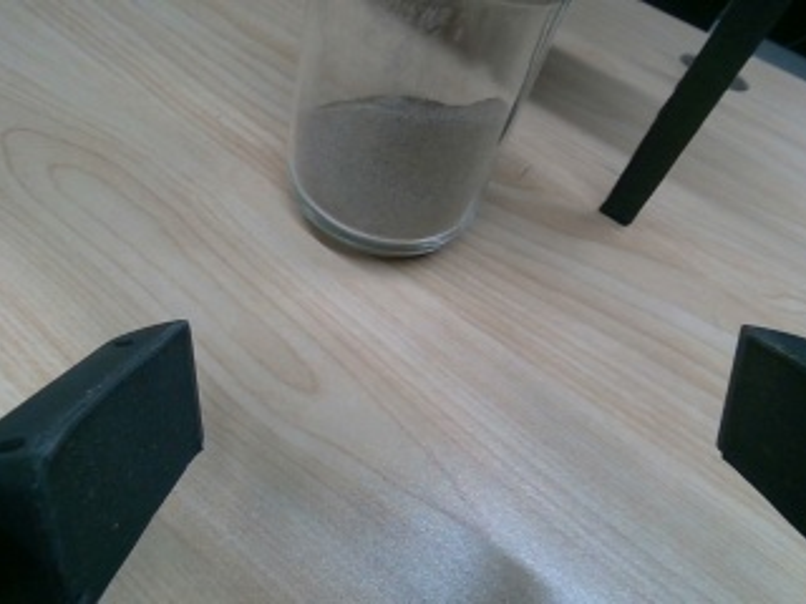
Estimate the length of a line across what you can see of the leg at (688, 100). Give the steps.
Physical size ≈ 1.2 cm
Opposite edges: (674, 91), (709, 115)
Apparent size = sqrt((709 - 674)^2 + (115 - 91)^2) = 42 px
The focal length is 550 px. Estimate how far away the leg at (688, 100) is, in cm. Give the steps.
Distance = focal length * physical size / apparent size = 550 * 1.2 / 42 = 15.7 cm
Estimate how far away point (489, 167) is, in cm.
14.6
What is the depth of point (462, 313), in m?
0.15
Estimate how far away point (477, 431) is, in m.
0.13
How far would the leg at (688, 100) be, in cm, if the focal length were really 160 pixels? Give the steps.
Distance = focal length * physical size / apparent size = 160 * 1.2 / 42 = 4.6 cm
